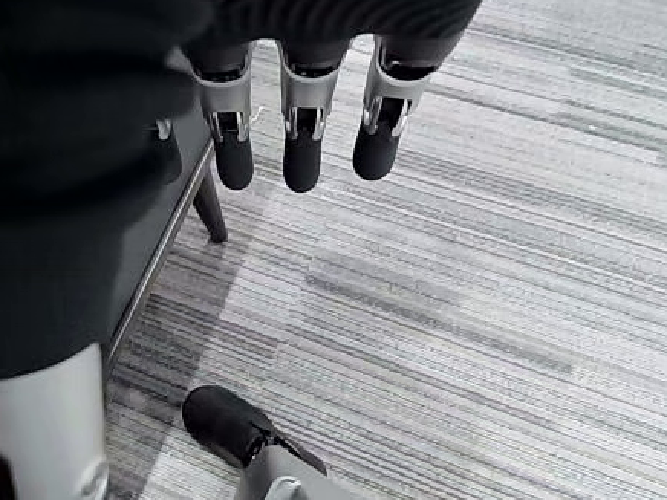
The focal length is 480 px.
What's the distance to pixel 478,312 from the camera position?
a. 60 cm b. 30 cm c. 15 cm
a. 60 cm
Q: distance between pixel 627,112 and pixel 86,291?
a. 80 cm b. 45 cm
a. 80 cm
Which sits closer to the camera, pixel 297,57 or pixel 527,89, in this frame?
a. pixel 297,57 b. pixel 527,89
a. pixel 297,57
Looking at this photo, what's the depth of pixel 58,428?
a. 7 cm b. 13 cm
a. 7 cm
Estimate how far from the lens pixel 614,146 is.
a. 39 cm b. 70 cm
b. 70 cm
Find the real distance, not the image one, between pixel 58,428 and pixel 614,146.
a. 36 cm b. 76 cm c. 52 cm
b. 76 cm
